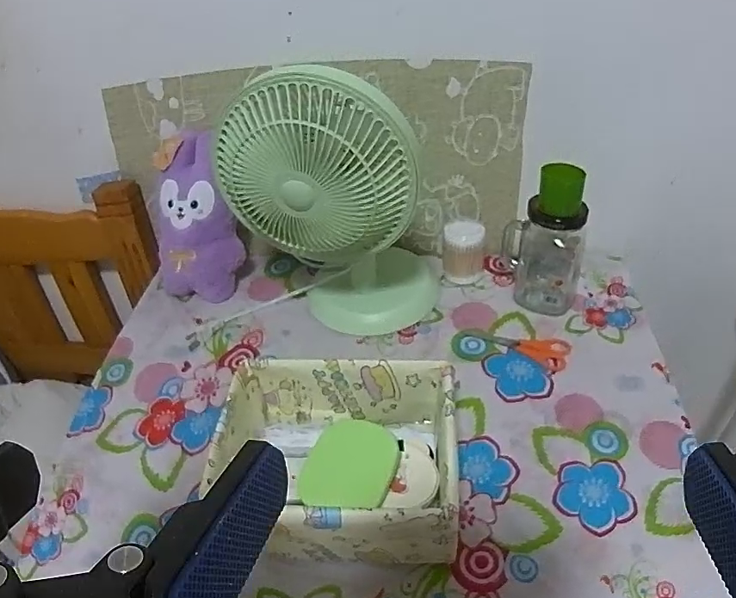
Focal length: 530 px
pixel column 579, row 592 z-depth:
14.4 in.
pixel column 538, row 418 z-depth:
20.4 in.
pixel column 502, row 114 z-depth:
25.0 in.
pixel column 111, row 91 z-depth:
26.1 in.
